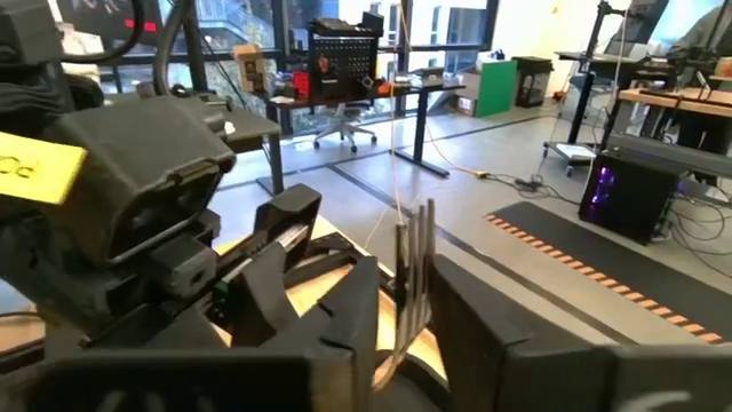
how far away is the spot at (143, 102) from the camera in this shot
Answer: I'd say 12.8 centimeters.
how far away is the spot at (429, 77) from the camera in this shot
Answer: I'd say 270.5 centimeters.
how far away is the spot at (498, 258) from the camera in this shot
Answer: I'd say 215.1 centimeters.
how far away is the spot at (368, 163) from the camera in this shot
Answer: I'd say 341.4 centimeters.
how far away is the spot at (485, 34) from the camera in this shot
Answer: I'd say 506.4 centimeters.
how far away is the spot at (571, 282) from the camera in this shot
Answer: I'd say 196.2 centimeters.
